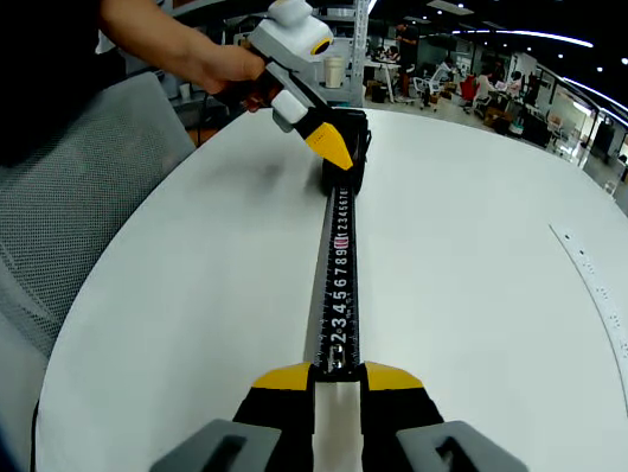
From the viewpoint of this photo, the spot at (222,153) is 38.7 cm away.
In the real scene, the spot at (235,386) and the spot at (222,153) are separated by 36.0 cm, point to point.
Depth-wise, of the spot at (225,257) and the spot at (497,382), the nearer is the spot at (497,382).
